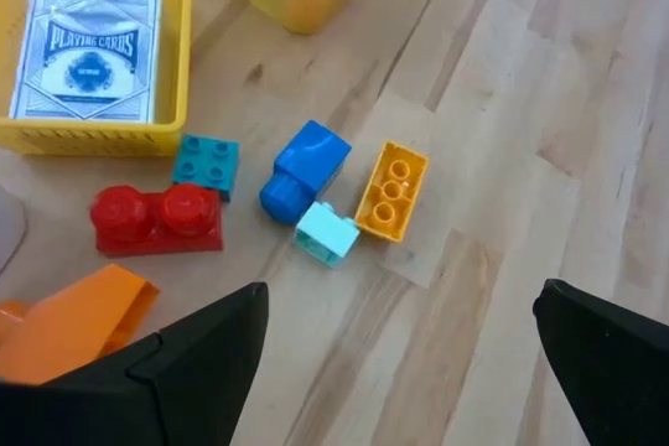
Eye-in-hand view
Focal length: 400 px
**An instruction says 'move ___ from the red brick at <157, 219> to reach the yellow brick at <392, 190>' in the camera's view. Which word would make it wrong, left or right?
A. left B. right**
A.

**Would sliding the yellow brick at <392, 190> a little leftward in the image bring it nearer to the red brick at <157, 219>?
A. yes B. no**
A.

